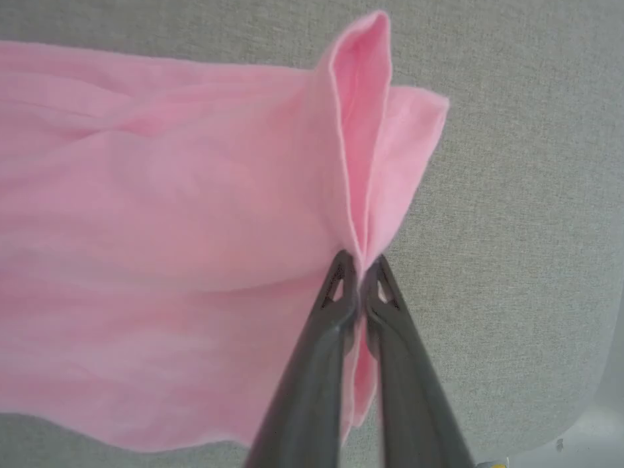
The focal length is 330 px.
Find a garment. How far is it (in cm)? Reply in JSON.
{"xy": [153, 188], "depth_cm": 12.9}
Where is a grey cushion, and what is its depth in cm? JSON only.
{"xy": [509, 251], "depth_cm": 20.7}
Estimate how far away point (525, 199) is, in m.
0.207
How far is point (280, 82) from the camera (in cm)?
14.7
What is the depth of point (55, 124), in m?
0.122
